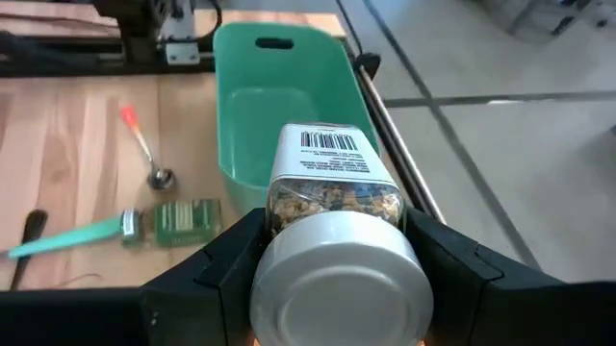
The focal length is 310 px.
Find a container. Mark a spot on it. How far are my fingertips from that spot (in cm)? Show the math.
Where the fingertips would meet: at (337, 224), depth ≈ 10.9 cm
Container: at (330, 174), depth ≈ 9.5 cm
Forward = object depth − fingertip depth = 9.5 − 10.9 = -1.4 cm
Right of the fingertips ≈ -0.3 cm
Down from the fingertips ≈ -1.7 cm
Total distance = √(forward² + right² + down²) = √((-1.4)² + (-0.3)² + (-1.7)²) = 2.2 cm
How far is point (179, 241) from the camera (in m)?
0.358
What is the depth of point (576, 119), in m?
2.321
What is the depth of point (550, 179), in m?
1.915
